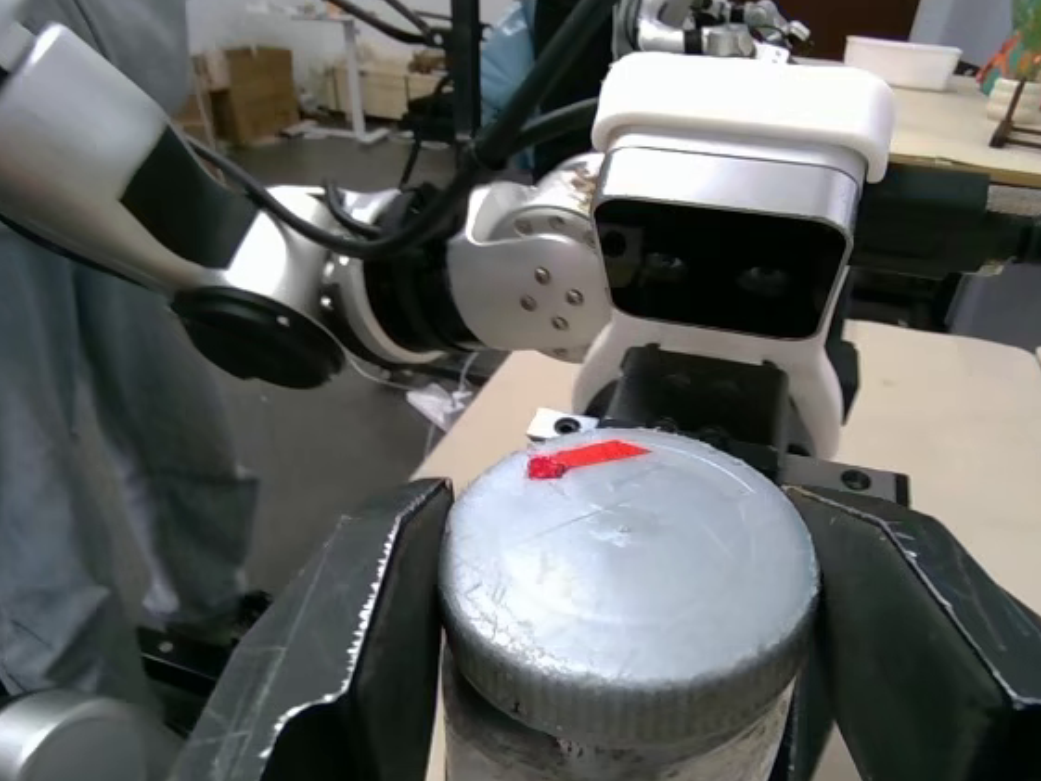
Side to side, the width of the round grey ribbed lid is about 43 mm.
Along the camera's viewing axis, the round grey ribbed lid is 80 mm out.
